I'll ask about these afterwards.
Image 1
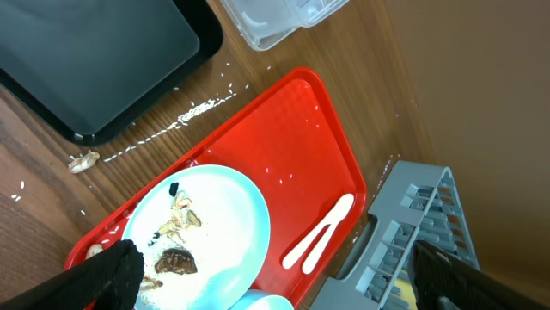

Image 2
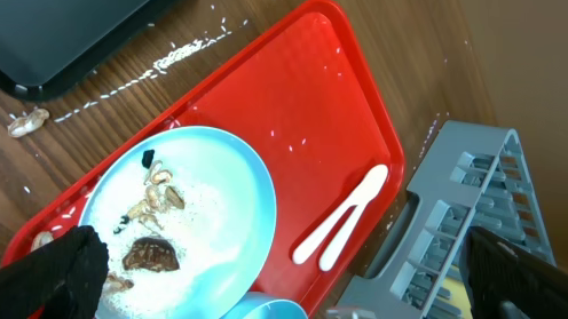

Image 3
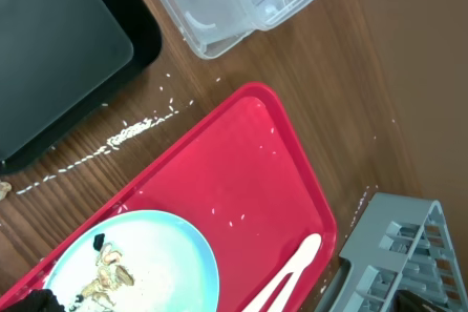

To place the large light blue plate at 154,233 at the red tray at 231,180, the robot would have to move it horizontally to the right in the image.
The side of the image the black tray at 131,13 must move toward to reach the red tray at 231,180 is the right.
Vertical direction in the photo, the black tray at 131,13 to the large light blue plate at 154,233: down.
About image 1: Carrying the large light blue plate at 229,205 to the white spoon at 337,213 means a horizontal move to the right in the frame.
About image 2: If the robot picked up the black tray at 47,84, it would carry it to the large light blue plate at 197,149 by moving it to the right in the frame.
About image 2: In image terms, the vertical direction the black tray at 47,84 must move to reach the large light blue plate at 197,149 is down.
